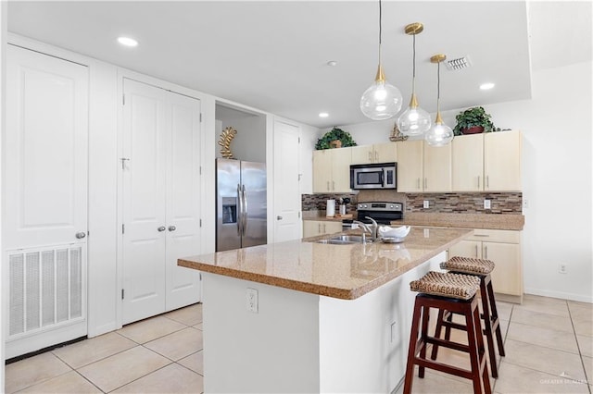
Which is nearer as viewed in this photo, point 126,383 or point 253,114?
point 126,383

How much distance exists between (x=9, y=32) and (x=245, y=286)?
8.61ft

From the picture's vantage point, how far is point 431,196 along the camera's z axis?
489 centimetres

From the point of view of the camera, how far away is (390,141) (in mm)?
5227

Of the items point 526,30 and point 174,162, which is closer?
point 526,30

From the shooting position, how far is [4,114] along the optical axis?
1491 mm

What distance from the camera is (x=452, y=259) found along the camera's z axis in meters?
2.70

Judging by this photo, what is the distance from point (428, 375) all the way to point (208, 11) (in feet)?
9.31

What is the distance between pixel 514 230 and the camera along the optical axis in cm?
391

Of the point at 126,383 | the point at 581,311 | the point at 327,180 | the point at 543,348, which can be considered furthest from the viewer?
the point at 327,180

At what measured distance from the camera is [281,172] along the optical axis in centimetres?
508

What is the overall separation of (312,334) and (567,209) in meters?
4.02

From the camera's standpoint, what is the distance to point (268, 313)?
158 centimetres

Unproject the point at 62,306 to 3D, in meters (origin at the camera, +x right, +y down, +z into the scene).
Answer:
(-1.90, 0.89, 2.78)

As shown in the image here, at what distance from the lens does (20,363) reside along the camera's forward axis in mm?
2506

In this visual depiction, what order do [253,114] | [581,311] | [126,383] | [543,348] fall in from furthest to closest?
1. [253,114]
2. [581,311]
3. [543,348]
4. [126,383]

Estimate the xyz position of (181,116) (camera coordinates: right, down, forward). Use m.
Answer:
(-1.24, -0.86, 3.68)

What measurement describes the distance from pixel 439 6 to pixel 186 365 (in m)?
2.96

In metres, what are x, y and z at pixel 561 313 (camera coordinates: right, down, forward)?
(2.70, 1.20, 3.50)

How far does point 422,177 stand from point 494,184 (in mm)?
867

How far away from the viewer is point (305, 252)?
2055 millimetres

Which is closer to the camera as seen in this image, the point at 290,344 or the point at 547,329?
the point at 290,344

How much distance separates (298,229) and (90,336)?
10.4 ft
